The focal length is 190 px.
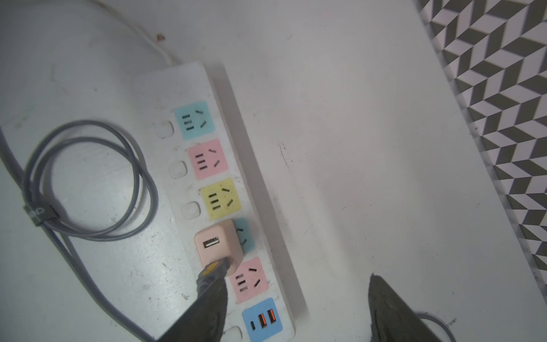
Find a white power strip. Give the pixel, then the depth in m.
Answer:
(165,97), 0.206 m

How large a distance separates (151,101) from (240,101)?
0.102m

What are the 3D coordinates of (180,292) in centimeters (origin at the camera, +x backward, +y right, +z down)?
(-22.0, -12.0, 12.4)

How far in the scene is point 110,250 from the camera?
0.703ft

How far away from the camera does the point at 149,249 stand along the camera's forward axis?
0.723ft

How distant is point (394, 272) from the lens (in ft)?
0.881

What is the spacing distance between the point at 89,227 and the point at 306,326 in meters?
0.276

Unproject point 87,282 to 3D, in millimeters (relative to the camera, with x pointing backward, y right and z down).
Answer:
(-206, -213, 105)

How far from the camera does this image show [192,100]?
211mm

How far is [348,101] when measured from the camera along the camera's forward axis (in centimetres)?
29.1

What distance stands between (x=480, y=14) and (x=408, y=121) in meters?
0.151

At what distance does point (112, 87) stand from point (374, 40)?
383 mm

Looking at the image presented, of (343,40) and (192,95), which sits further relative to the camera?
(343,40)

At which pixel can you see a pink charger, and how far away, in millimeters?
(217, 245), 171 millimeters

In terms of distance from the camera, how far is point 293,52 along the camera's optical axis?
0.284m

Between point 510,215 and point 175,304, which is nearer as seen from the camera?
point 175,304

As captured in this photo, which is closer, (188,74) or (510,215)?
(188,74)

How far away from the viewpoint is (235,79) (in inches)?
10.35

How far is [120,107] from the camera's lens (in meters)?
0.234
